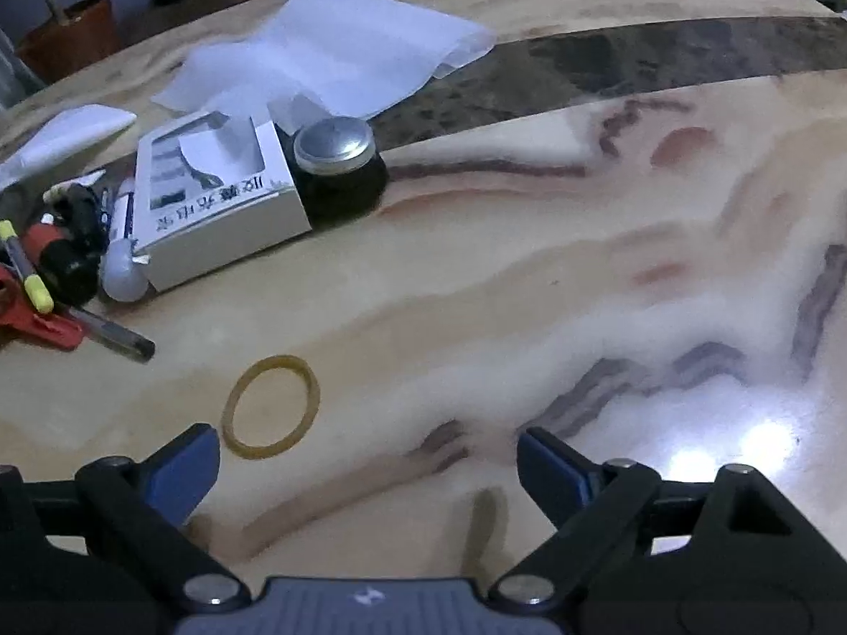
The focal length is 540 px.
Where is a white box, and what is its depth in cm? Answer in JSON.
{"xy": [216, 195], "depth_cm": 24.8}
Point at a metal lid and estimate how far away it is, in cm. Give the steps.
Location: (335, 143)
Endpoints: (294, 153), (373, 137)
Apparent size = √((373 − 294)² + (153 − 137)²) = 81 px
True size ≈ 3.8 cm
Distance = focal length × true size ÷ apparent size = 540 × 3.8 ÷ 81 = 25.3 cm
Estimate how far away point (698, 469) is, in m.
0.158
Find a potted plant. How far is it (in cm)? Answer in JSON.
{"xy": [80, 34], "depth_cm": 90.5}
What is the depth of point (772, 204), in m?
0.219
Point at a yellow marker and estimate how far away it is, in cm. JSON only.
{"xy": [4, 227], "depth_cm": 31.6}
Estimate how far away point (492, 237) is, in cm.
24.2
